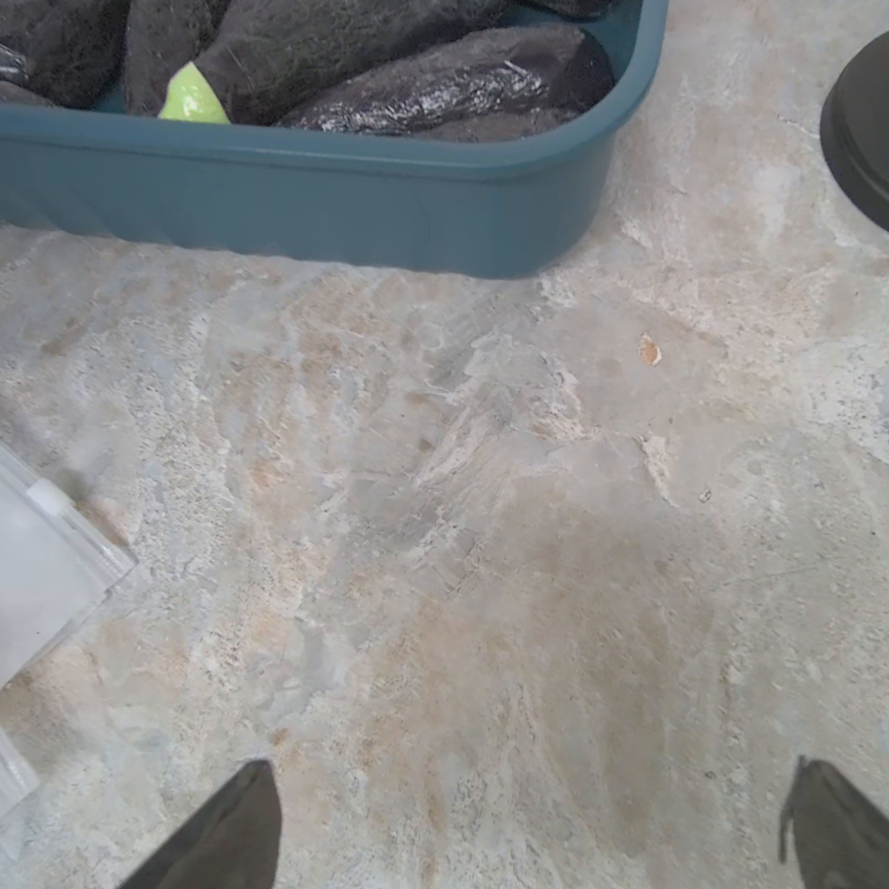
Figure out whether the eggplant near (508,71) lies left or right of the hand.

Looks like left.

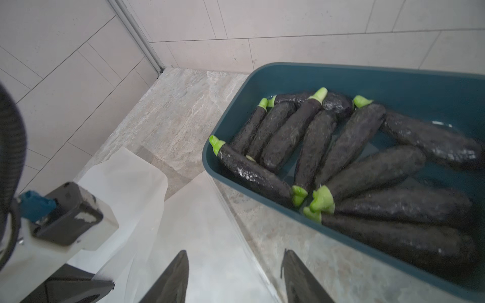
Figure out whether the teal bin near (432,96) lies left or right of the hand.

Looks like right.

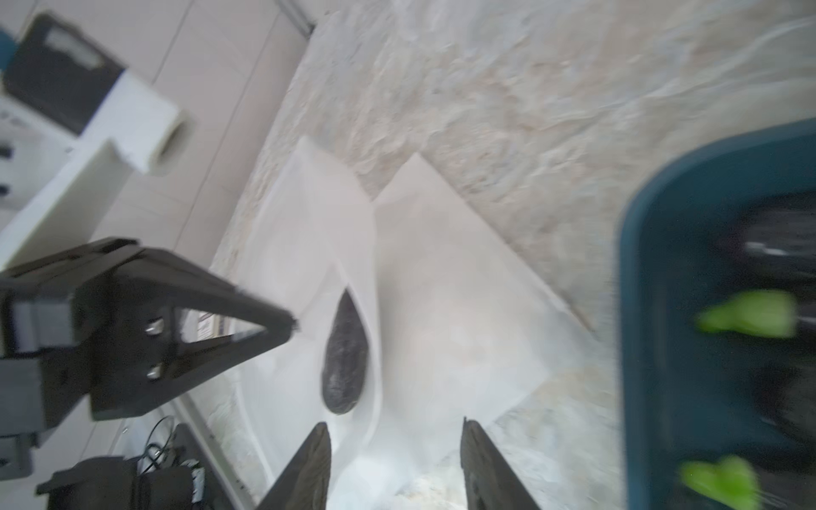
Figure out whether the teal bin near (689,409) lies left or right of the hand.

Looks like right.

